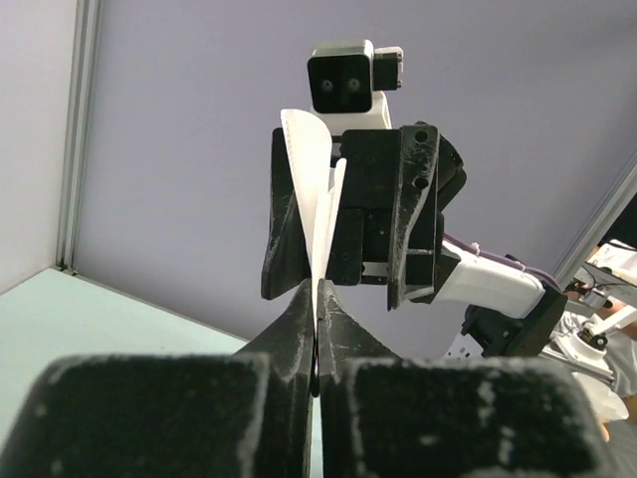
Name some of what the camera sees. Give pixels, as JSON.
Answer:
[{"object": "filter", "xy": [311, 189]}]

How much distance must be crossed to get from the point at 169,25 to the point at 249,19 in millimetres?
152

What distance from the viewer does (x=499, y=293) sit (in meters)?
0.451

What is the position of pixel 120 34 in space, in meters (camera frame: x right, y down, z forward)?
(-0.380, -0.392, 0.727)

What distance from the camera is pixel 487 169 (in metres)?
0.739

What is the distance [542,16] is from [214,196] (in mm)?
683

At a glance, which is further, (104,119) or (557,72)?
(104,119)

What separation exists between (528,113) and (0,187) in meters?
0.945

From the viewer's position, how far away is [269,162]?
790mm

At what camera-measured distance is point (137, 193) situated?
2.790 feet

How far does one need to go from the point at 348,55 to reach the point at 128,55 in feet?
2.208

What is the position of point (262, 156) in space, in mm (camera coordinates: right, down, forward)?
(-121, -172, 786)

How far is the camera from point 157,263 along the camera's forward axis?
2.991ft

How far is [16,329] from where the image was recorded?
697mm

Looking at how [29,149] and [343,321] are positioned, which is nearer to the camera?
[343,321]

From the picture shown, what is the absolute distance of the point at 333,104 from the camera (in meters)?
0.268

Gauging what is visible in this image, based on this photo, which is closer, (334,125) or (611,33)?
(334,125)

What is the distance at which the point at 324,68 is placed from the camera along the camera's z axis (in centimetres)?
25.3
